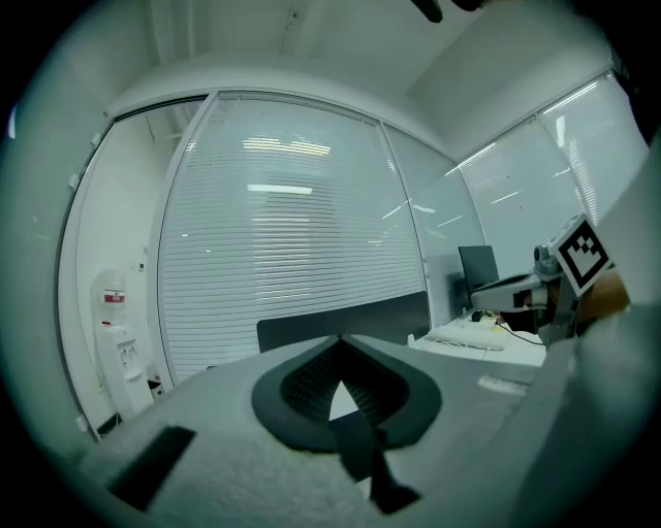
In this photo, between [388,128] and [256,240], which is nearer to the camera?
[256,240]

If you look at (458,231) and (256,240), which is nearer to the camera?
(256,240)

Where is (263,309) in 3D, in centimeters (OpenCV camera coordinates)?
(-24.6, 17.1, 50.3)

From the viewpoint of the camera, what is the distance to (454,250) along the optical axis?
3.308 feet

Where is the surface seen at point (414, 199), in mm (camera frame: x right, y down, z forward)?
(521, -402, 917)

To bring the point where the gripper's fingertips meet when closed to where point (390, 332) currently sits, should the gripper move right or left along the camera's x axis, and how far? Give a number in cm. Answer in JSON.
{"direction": "right", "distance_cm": 23.9}

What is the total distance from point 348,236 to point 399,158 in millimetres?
808

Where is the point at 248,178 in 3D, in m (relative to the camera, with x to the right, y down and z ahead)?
(-0.362, -0.346, 0.564)

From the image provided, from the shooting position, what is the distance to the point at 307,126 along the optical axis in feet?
2.40

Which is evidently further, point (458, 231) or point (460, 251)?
point (458, 231)

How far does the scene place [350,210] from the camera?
711mm

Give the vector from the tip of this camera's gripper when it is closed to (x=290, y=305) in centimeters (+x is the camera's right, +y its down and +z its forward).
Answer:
(-16.6, 10.8, 42.9)

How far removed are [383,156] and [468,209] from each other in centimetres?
111.8

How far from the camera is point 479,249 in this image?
2.888 ft

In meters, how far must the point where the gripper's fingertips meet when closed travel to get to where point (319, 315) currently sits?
0.46

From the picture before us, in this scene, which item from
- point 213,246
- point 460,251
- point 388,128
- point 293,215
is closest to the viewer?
point 213,246

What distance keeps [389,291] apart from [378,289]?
0.07 m

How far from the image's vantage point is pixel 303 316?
1.706 feet

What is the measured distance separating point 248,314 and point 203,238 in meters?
0.32

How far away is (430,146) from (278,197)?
1.66 m

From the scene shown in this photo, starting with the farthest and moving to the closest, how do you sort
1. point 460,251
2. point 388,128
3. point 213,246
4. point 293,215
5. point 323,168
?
point 388,128
point 460,251
point 323,168
point 293,215
point 213,246

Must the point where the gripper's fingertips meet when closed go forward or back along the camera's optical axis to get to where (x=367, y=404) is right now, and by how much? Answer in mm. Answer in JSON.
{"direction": "back", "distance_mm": 37}

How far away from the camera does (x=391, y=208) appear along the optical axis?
2.686 ft

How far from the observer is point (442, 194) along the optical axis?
1.10 metres

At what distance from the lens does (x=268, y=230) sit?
1.836 feet

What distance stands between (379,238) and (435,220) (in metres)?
0.56

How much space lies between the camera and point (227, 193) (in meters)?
0.52
